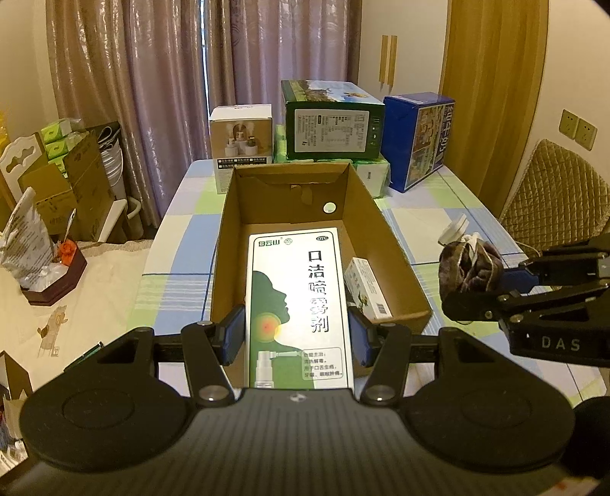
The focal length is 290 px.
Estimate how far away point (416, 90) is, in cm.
82.9
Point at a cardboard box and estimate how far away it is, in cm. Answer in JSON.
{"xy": [282, 197], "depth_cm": 52.5}
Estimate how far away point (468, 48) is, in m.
0.600
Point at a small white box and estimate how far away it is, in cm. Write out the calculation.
Position in the image: (361, 281)
Opposite edges: (352, 296), (378, 285)
Apparent size = sqrt((378 - 352)^2 + (296 - 285)^2) = 28 px
Actual size ≈ 4.1 cm
Depth = focal length * actual size / apparent size = 290 * 4.1 / 28 = 42.5 cm
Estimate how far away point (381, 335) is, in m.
0.102
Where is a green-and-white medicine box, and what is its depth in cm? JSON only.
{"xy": [297, 331], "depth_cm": 13.9}
